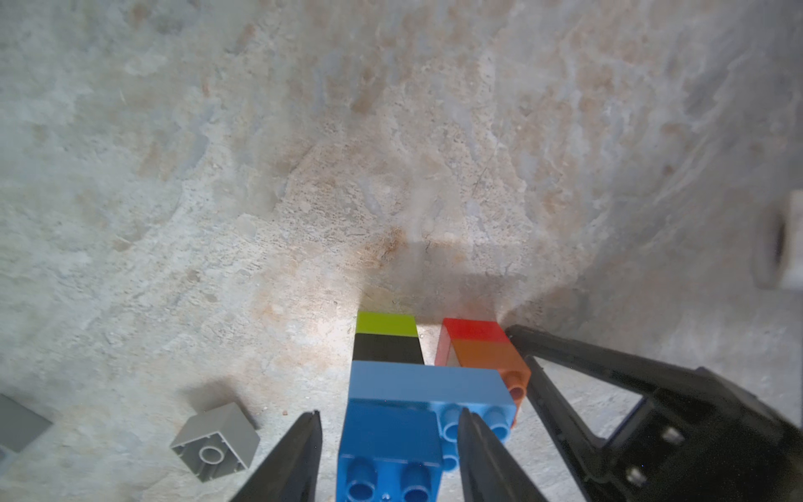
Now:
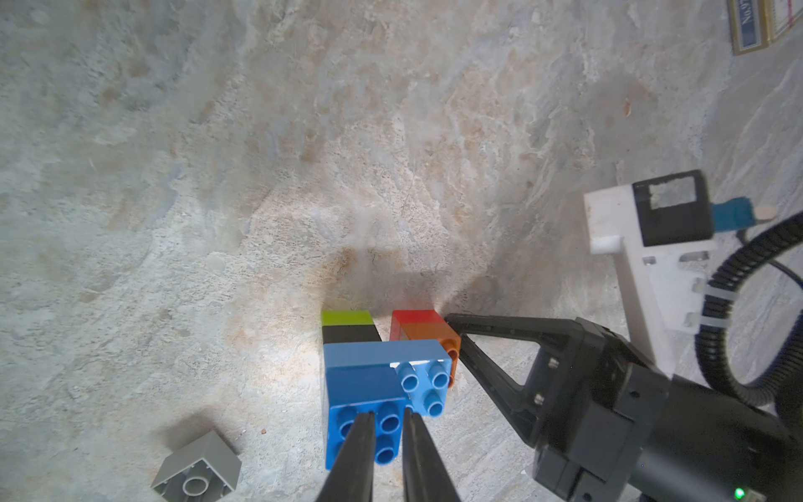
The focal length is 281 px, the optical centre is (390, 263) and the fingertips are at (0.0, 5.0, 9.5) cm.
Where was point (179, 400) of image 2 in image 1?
[204, 365]
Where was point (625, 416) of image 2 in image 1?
out of view
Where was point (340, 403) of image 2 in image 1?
[354, 452]
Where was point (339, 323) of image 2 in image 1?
[374, 332]
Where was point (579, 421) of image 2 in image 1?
out of view
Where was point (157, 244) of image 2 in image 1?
[187, 198]
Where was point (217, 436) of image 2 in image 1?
[238, 409]
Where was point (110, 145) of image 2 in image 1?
[140, 76]
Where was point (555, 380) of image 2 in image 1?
[672, 461]
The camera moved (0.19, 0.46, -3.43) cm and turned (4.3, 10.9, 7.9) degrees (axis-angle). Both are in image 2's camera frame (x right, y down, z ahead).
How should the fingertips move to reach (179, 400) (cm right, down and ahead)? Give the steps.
Same point in image 1: (204, 365)
Lens distortion: small
Without the rotation = (204, 365) rotated by (-4.3, -10.9, -7.9) degrees = (127, 443)
Disparity in x = 127 - 179 = -52 px
Pixels from centre = 127 - 390 = -263 px
Depth = (focal length * move right - pixels from centre * move ahead) / disparity = (281 * 0.19 - (-263) * (-3.43)) / (-52) = (53.39 - 902.09) / (-52) = -848.7 / (-52) = 16.3 cm
Right of the camera: about -12.2 cm
Down from the camera: about 7.4 cm
Offset = (right, down, depth) - fingertips = (-12.2, 7.4, 16.3) - (0.0, 5.0, 9.5) = (-12.2, 2.4, 6.8) cm
Would closing now pinch that exact spot? no
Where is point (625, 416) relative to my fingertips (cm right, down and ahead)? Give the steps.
Same point in image 1: out of view, so can't triangulate
Depth: about 11.0 cm
Right of the camera: about 9.3 cm
Down from the camera: about 5.6 cm
Offset = (right, down, depth) - fingertips = (9.3, 5.6, 11.0) - (0.0, 5.0, 9.5) = (9.3, 0.6, 1.5) cm
Would closing now pinch that exact spot? no
